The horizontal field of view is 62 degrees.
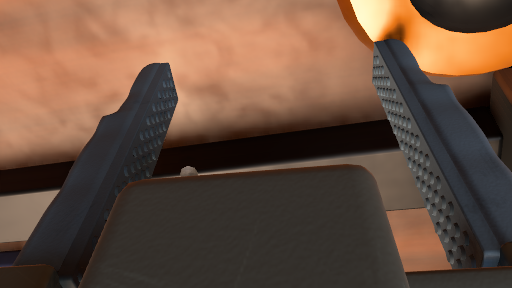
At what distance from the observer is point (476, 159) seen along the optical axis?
0.316ft

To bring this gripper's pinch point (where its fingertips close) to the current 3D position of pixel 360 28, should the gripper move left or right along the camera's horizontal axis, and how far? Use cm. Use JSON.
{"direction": "right", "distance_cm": 3.3}

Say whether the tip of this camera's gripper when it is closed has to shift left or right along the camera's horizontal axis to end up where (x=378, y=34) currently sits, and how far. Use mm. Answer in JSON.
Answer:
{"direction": "right", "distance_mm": 39}

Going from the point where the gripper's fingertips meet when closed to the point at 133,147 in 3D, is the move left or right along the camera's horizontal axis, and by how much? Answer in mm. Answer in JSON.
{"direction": "left", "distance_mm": 40}

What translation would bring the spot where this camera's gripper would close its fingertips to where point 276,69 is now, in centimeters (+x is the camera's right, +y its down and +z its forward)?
(0.5, -1.2, 6.2)

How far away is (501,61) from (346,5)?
61mm

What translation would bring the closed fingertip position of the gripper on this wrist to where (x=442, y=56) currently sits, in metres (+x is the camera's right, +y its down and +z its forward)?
(0.063, -0.004, -0.008)

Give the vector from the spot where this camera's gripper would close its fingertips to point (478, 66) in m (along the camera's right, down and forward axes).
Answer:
(0.077, -0.001, -0.006)

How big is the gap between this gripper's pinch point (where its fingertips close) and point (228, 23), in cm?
6.1

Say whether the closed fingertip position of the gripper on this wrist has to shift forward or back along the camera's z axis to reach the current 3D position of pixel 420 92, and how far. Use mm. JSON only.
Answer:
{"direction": "back", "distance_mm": 44}

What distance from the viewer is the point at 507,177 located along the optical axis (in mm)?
90

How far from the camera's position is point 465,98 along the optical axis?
22.6cm

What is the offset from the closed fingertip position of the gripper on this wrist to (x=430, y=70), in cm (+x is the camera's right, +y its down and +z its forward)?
(6.1, 0.0, -0.2)

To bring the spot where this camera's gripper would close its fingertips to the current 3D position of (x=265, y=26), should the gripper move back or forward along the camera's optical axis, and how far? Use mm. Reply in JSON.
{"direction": "forward", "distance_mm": 47}

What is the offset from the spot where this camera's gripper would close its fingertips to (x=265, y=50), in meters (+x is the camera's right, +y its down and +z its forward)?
(-0.001, -0.020, 0.055)

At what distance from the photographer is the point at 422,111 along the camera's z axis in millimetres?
116

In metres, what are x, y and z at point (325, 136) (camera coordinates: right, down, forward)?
(0.039, -0.004, 0.239)

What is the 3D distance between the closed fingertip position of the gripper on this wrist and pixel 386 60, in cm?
4.4

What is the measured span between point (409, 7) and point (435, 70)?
0.095 feet
